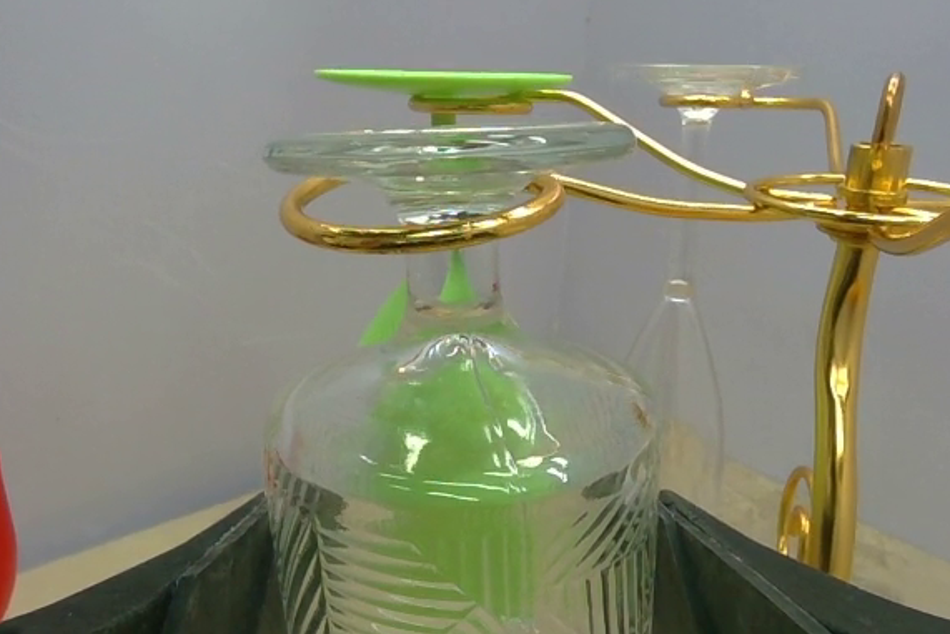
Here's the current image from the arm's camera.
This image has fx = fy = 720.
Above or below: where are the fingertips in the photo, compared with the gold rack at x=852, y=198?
below
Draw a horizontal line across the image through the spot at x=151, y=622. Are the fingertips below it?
no
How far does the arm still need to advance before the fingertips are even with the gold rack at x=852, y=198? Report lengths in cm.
6.0
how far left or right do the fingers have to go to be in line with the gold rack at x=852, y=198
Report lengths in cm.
8.8 right
